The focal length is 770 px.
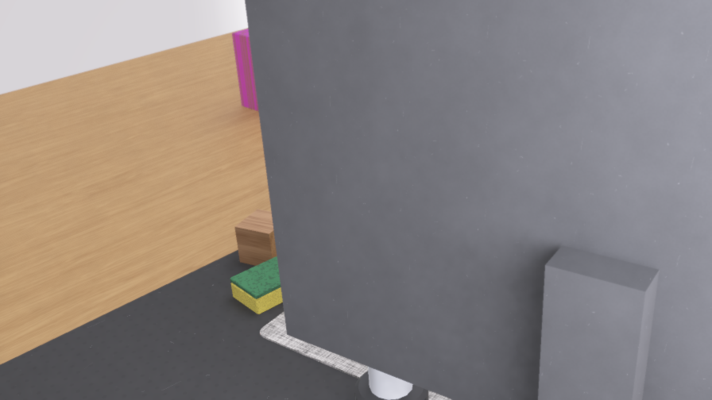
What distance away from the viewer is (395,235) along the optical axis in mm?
522

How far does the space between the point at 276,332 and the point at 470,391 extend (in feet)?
1.174

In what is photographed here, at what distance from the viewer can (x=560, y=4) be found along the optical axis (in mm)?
392

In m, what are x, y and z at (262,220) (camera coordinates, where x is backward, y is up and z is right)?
(-0.994, -0.026, -0.121)

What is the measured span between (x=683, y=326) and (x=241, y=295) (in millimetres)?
582

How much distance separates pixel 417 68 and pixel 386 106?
36 mm

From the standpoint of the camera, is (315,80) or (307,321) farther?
(307,321)

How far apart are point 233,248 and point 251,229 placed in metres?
1.930

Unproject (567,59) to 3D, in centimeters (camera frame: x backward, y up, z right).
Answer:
(-40.1, 7.4, 11.1)

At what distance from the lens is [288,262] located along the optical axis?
0.599 meters

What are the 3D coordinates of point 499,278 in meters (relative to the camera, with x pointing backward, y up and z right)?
(-0.486, -0.050, 0.091)

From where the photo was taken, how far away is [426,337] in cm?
54.5

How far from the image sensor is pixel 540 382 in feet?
1.528

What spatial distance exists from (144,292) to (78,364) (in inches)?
73.16

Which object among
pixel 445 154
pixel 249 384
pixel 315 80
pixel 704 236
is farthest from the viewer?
pixel 249 384

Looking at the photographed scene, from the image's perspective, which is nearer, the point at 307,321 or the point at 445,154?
the point at 445,154

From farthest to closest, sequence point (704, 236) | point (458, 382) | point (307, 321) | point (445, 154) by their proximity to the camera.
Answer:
point (307, 321) > point (458, 382) > point (445, 154) > point (704, 236)

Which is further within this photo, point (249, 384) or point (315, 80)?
point (249, 384)

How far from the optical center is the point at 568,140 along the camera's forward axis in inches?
16.53

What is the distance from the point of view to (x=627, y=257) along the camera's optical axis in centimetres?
42.8

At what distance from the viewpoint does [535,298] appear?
47.5 centimetres

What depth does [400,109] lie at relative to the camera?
477 millimetres

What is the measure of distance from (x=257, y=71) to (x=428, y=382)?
10.09 inches
